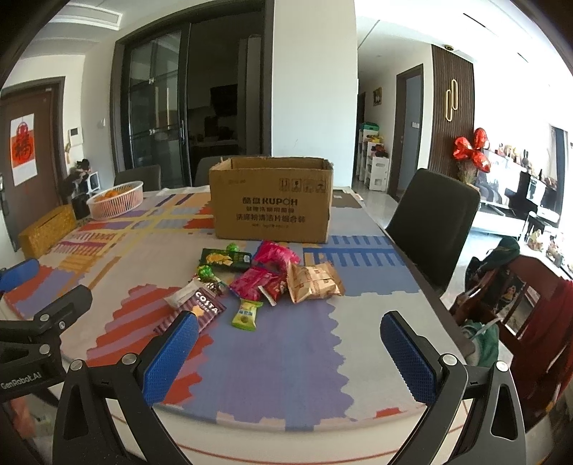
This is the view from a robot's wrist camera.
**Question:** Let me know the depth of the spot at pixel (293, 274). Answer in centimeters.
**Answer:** I'd estimate 30.9 cm.

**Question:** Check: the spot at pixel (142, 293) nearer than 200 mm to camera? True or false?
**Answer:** False

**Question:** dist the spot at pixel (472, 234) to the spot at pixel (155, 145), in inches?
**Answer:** 146.8 in

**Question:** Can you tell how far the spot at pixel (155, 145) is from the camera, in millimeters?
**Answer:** That's 1564 mm.

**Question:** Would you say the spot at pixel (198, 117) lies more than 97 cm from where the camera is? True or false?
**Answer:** True

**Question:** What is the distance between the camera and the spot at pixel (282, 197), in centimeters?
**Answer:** Depth: 39.3 cm.

